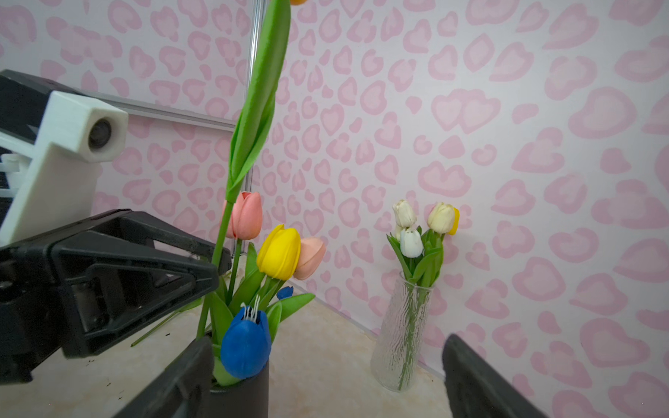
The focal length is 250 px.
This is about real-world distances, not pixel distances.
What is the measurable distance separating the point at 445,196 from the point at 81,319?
1.780ft

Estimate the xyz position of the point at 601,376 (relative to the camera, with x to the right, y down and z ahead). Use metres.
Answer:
(0.430, 0.253, 0.416)

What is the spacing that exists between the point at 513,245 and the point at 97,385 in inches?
28.33

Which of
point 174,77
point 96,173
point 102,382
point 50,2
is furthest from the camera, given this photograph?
point 174,77

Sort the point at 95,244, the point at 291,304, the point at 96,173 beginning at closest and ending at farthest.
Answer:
1. the point at 95,244
2. the point at 96,173
3. the point at 291,304

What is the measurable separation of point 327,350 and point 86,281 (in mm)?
479

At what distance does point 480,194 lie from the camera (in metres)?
0.490

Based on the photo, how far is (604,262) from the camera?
40.5 cm

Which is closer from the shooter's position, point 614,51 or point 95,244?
point 95,244

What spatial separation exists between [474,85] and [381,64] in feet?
0.676

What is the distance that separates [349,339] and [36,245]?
0.553 m

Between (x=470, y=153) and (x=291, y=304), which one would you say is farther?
(x=470, y=153)

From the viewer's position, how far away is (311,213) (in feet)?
2.344

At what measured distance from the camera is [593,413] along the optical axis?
1.395ft

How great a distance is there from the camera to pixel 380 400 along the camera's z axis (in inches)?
17.57

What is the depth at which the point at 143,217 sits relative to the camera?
0.183 m

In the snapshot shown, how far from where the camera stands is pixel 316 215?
705 millimetres

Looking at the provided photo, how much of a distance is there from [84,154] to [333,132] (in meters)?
0.562

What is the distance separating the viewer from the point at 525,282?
0.462 meters

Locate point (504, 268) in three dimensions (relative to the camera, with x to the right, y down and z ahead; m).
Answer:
(0.317, 0.104, 0.478)

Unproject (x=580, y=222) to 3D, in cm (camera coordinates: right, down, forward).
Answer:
(39.8, 2.0, 41.7)

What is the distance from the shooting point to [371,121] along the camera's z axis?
599mm

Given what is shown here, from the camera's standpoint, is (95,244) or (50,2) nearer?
(95,244)
